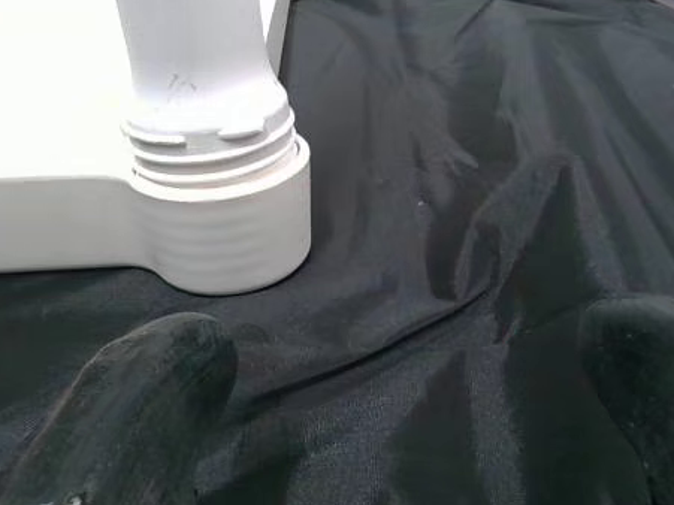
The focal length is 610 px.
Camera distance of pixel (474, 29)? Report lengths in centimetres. 42.8cm
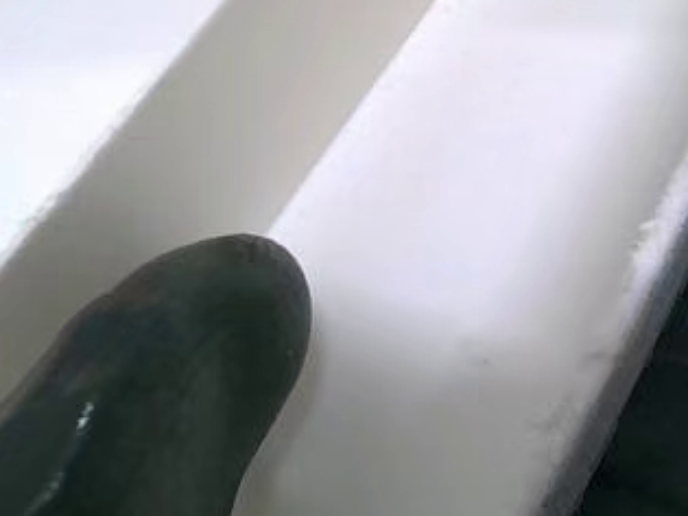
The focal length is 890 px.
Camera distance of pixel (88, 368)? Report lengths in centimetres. 6.9cm
